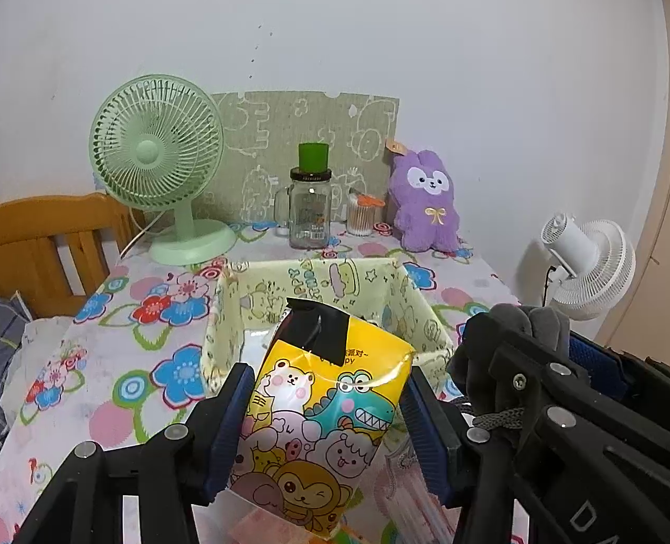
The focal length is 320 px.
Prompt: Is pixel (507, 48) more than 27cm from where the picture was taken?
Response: Yep.

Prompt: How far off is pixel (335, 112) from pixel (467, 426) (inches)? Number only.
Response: 25.1

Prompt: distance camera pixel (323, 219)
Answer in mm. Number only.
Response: 556

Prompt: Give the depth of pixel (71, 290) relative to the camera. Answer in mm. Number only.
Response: 685

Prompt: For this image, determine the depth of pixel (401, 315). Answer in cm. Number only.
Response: 32.8

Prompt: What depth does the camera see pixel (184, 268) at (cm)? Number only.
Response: 50.5

